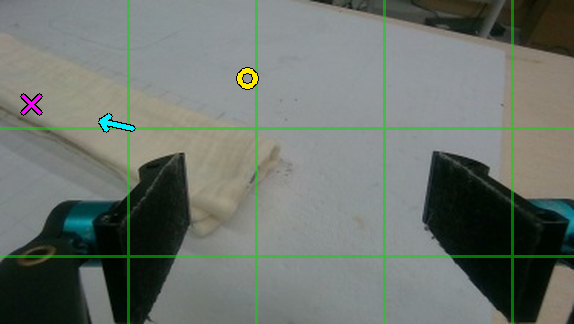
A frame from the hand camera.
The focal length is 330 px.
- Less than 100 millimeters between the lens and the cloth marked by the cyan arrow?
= No.
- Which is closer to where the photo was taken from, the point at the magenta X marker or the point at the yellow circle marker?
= point at the magenta X marker
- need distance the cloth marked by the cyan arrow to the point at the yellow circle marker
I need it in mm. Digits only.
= 128
